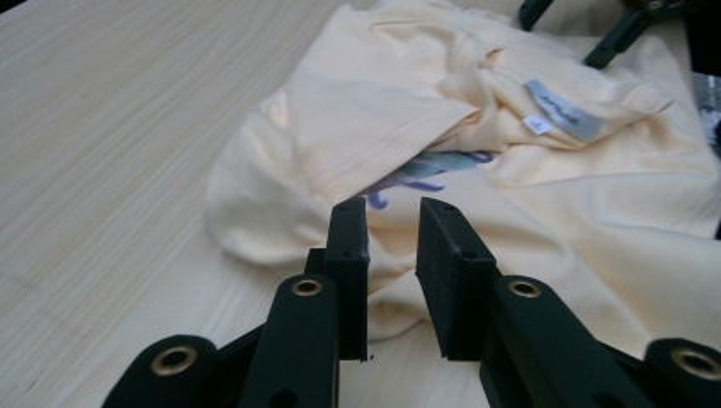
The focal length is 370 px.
the spot at pixel column 573, row 38 depth value (cm): 30.4
measured depth of the spot at pixel column 184, row 260 (cm): 19.9
nearer the camera, the spot at pixel column 504, row 123 or the spot at pixel column 609, row 281: spot at pixel column 609, row 281
range the spot at pixel column 573, row 38 to the spot at pixel column 568, row 352 (cm): 33.0
estimated depth of the spot at pixel column 568, row 352 (cm): 5.5
the spot at pixel column 609, row 281 to the spot at pixel column 184, row 260 straight line (cm): 21.9
the spot at pixel column 121, row 230 z-depth (cm): 21.1
